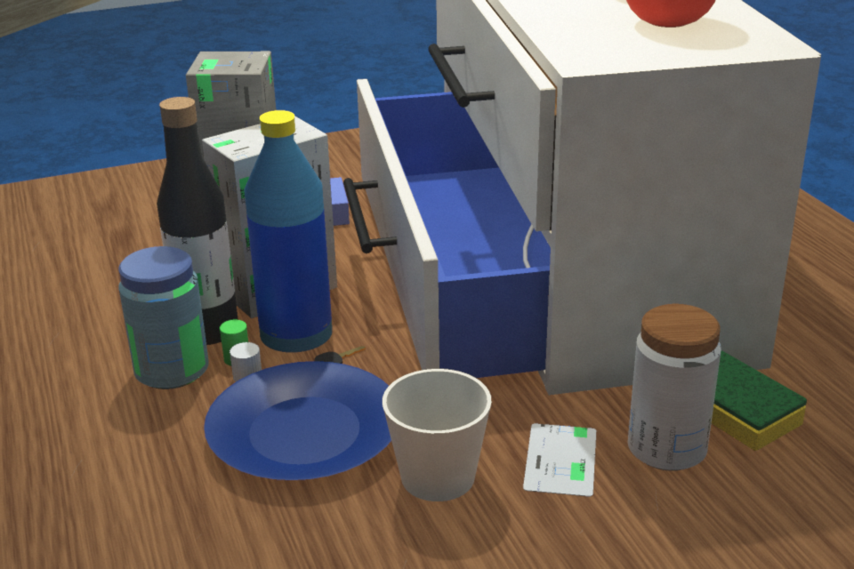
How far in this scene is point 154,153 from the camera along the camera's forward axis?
3796mm

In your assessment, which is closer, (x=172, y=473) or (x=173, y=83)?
(x=172, y=473)

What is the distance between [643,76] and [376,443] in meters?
0.356

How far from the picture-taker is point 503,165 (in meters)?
1.028

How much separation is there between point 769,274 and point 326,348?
0.404 meters

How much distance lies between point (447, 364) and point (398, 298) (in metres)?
0.174

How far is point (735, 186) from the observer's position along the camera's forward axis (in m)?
0.925

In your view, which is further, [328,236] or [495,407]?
[328,236]

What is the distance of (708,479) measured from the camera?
0.896 metres

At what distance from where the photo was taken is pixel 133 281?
0.958 m

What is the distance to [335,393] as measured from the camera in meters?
0.993

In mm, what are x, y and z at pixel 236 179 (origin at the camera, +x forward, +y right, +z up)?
(1039, -174, 96)

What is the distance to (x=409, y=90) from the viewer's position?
426.9 cm

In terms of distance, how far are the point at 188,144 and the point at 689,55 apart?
43.0cm

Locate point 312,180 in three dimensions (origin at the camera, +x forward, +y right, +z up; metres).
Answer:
(1.001, -0.101, 0.091)

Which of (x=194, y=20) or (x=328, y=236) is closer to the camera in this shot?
(x=328, y=236)

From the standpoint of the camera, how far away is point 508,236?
122.4cm

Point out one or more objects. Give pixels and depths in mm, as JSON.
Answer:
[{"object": "bottle", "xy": [287, 242], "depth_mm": 1004}]
